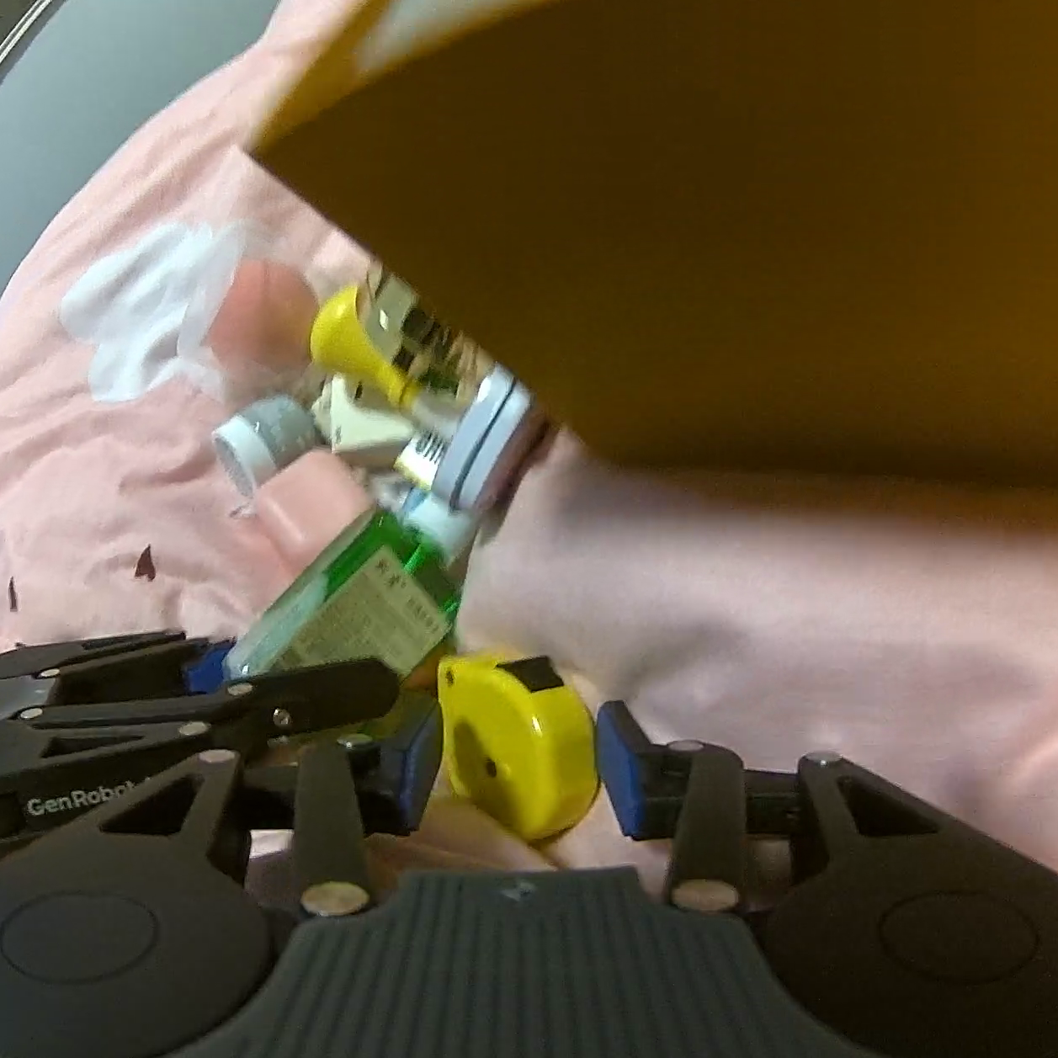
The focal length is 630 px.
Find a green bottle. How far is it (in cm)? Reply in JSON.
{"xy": [380, 594], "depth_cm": 18.2}
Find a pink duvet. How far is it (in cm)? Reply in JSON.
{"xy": [1002, 655], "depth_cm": 8.5}
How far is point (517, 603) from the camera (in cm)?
16.8
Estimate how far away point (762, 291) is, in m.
0.087
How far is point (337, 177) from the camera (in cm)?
8.4
